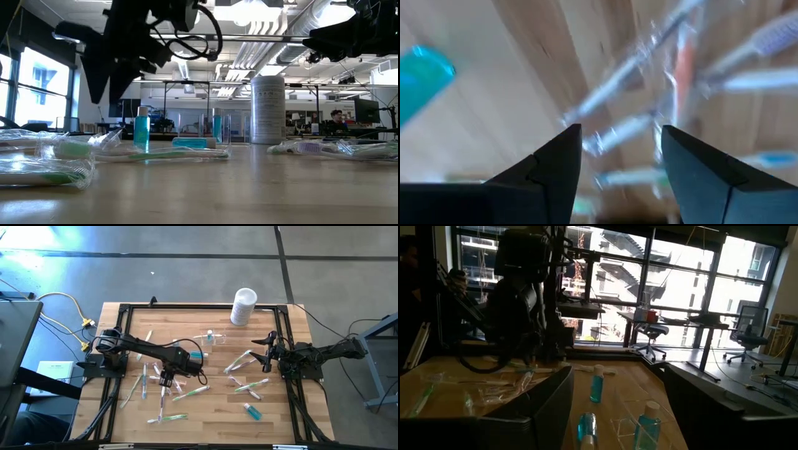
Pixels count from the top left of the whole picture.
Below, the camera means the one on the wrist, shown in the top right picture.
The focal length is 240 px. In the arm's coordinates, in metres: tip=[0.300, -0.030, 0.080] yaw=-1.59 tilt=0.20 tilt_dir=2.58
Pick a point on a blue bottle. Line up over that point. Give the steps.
Blue bottle: pixel (408, 92)
Where the gripper would land: (624, 72)
Offset right in the picture ≈ -0.137 m
Offset up in the picture ≈ 0.001 m
Picture right, in the arm's axes = (cos(yaw), sin(yaw)) = (cos(-1.59), sin(-1.59)) = (-0.019, -1.000)
Picture up, in the arm's axes = (-sin(yaw), cos(yaw)) = (1.000, -0.019)
Move = offset right × picture right + offset up × picture up = -0.137 × (-0.019, -1.000) + 0.001 × (1.000, -0.019) = (0.004, 0.137) m
New position = tip + move = (0.300, -0.030) + (0.004, 0.137) = (0.304, 0.107) m
Length of the move = √(0.004² + 0.137²) = 0.137 m
Lined up to begin with (within 0.02 m)? 0.137 ≥ 0.02, so no
